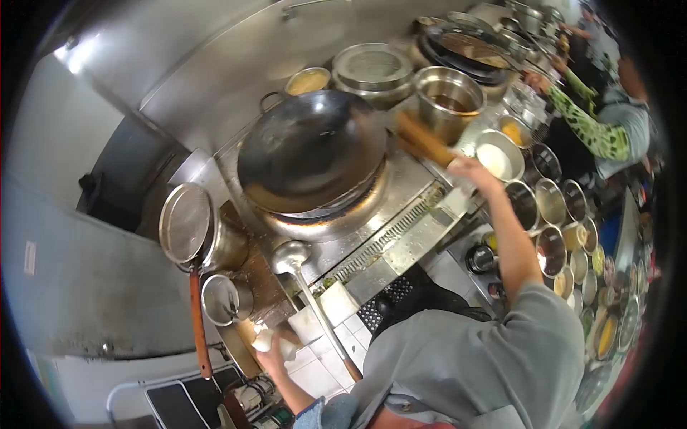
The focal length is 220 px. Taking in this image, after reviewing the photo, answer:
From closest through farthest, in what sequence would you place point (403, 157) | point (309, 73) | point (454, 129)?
point (454, 129)
point (403, 157)
point (309, 73)

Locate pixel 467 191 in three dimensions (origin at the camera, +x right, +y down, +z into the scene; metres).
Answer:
(0.309, -0.059, 0.438)

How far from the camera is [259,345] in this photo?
478 millimetres

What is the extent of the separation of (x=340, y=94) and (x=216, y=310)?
31.39 inches

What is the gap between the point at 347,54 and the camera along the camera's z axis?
0.705 meters

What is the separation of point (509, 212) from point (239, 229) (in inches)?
30.44

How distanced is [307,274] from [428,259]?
2.894 ft

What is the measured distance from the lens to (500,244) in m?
0.343

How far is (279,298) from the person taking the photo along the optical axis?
2.050 ft

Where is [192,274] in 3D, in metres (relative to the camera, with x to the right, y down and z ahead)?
(-0.360, 0.147, 0.463)

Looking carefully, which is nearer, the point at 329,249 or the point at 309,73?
the point at 329,249

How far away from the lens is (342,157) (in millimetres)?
691

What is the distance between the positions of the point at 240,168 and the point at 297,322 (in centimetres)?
47.9

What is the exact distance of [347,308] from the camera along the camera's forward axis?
559 mm

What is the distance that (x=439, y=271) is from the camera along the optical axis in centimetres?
114.0

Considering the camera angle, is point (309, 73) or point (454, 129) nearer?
point (454, 129)

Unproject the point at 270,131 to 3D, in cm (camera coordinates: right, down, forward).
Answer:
(-20.8, -28.4, 67.0)

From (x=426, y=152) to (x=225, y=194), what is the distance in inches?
28.44

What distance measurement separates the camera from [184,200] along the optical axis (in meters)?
0.573

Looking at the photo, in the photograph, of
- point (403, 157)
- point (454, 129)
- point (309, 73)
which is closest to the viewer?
point (454, 129)

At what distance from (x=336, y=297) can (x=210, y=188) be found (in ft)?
2.205

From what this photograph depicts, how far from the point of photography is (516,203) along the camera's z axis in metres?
0.534
